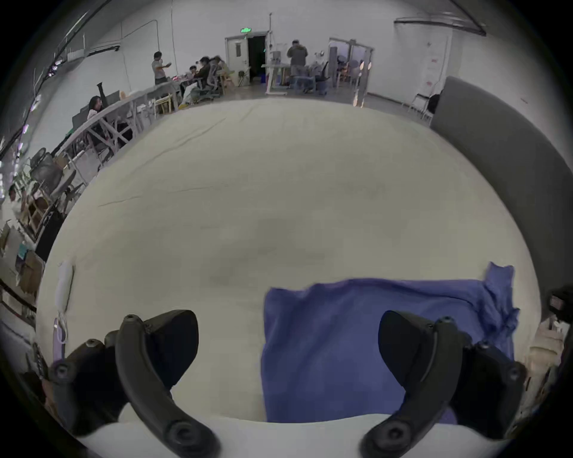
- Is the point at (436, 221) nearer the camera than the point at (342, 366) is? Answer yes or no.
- No.
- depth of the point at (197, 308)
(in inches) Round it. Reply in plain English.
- Around 7 in.
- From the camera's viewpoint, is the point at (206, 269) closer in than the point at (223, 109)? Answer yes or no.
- Yes.
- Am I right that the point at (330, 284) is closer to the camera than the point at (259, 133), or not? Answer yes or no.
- Yes.
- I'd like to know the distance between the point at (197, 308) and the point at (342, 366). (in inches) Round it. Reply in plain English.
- About 7 in apart.
